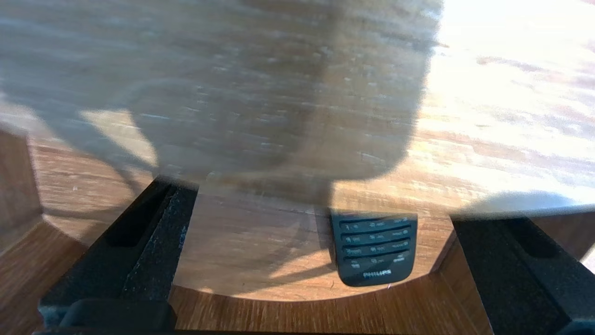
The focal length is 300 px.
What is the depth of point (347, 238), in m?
0.170
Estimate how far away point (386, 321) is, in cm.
19.4
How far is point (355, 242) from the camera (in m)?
0.171
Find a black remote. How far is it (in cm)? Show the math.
Position in the image: (374, 236)
Endpoints: (334, 248), (414, 251)
Size in pixels = √((414 − 334)² + (251 − 248)²) = 80 px
Actual size ≈ 4.7 cm
Distance = focal length × actual size / size in pixels = 300 × 4.7 / 80 = 17.6 cm
